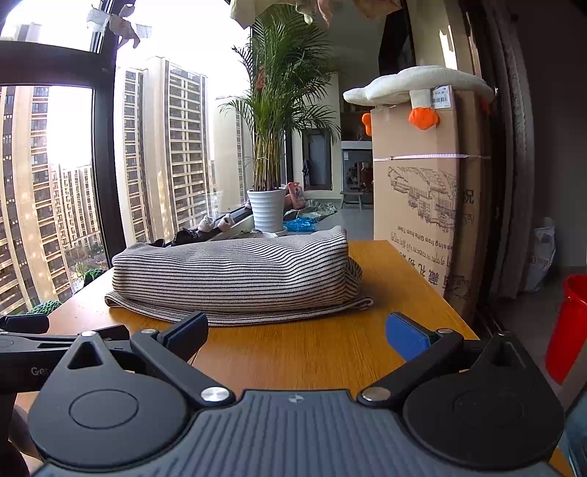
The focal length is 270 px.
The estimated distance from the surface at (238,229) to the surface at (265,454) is 214 cm.
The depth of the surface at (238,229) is 213 cm.
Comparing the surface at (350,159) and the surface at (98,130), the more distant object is the surface at (350,159).
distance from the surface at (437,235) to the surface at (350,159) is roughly 341 cm
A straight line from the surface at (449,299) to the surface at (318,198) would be 346 cm long.
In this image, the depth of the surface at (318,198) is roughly 409 cm.
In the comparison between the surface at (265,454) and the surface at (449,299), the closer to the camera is the surface at (265,454).
